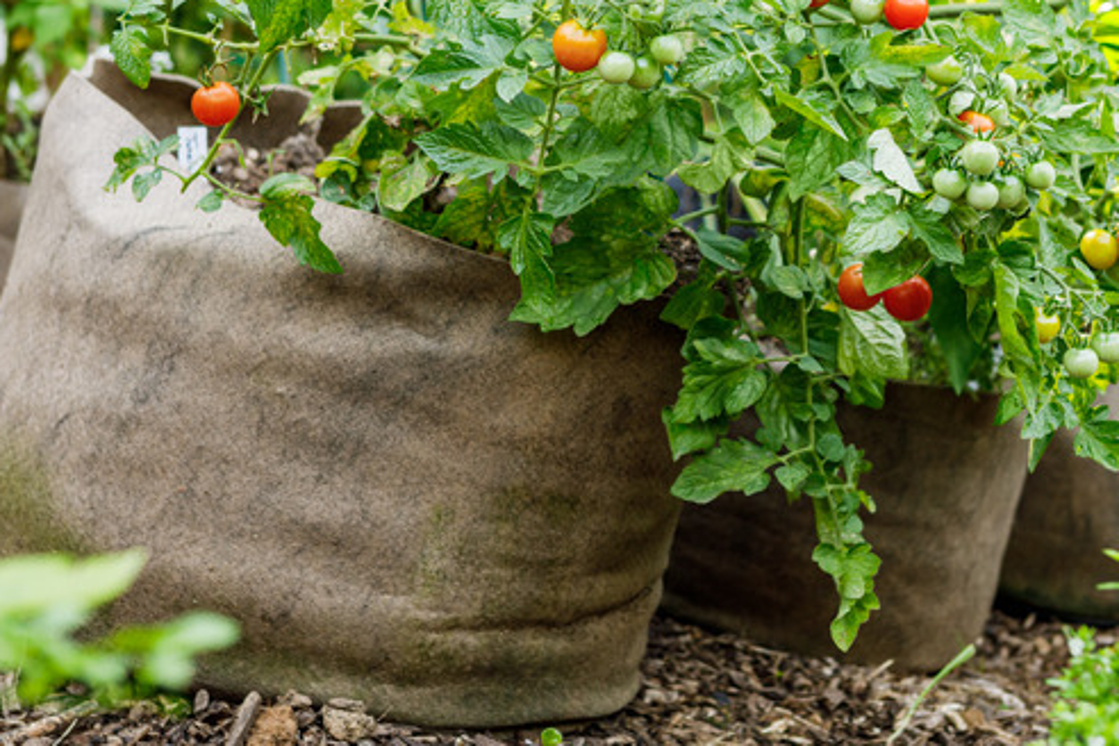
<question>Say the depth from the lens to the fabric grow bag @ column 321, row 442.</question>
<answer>1171 mm.</answer>
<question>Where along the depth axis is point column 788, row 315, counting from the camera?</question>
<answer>1193 mm.</answer>
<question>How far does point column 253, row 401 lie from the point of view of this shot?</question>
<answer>1175 mm.</answer>
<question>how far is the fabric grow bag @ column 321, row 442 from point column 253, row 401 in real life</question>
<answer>47 mm.</answer>
